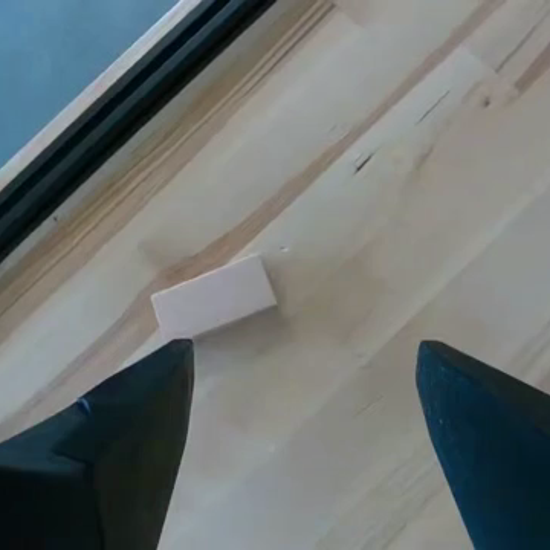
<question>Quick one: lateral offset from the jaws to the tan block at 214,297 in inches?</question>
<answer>Left: 1.5 inches.</answer>
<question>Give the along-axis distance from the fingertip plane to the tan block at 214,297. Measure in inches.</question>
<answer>5.4 inches.</answer>
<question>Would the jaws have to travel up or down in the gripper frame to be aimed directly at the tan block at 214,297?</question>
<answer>Down.</answer>
